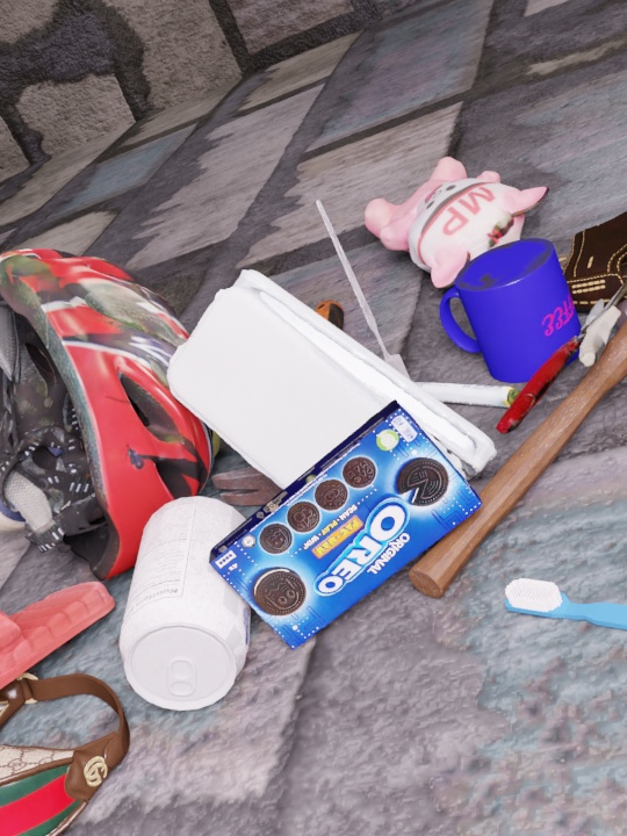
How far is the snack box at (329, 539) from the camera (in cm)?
64.5
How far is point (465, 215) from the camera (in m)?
1.02
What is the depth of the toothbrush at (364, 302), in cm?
85.0
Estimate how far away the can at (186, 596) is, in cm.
68.7
